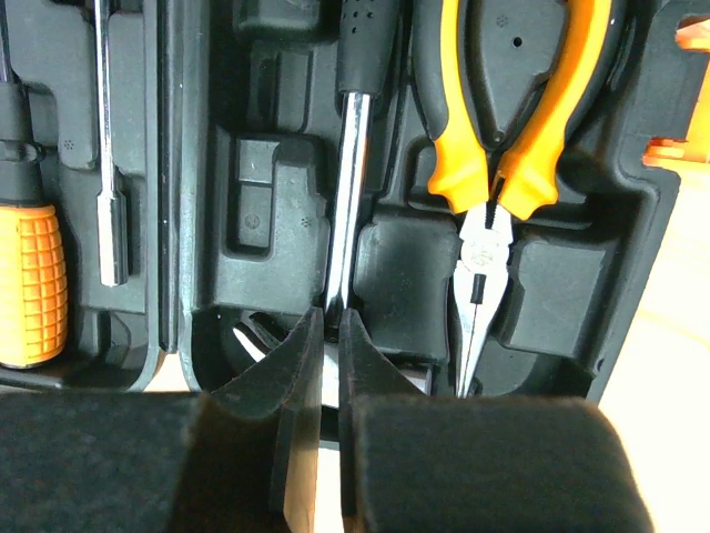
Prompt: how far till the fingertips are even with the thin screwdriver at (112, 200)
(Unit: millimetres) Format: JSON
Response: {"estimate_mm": 34}

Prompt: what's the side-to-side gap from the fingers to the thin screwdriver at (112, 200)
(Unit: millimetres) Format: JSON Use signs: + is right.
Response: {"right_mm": -79}

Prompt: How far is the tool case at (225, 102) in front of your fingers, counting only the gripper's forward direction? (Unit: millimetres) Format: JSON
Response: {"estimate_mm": 49}

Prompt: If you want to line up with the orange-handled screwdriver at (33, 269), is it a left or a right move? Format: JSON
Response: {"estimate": "left"}

